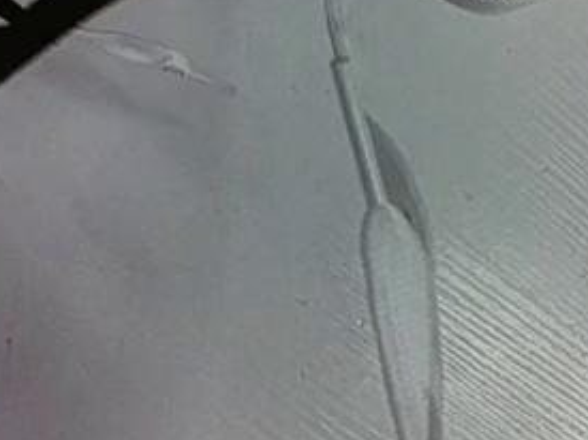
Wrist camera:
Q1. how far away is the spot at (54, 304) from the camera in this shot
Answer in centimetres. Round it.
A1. Approximately 27 cm.

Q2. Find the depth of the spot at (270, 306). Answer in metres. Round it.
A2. Maybe 0.28 m.

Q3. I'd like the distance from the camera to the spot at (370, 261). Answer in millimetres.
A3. Somewhere near 280 mm.

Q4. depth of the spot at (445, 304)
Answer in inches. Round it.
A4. Roughly 11 in.

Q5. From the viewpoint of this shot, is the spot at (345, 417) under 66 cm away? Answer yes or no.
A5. yes

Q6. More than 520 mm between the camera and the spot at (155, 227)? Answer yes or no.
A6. no

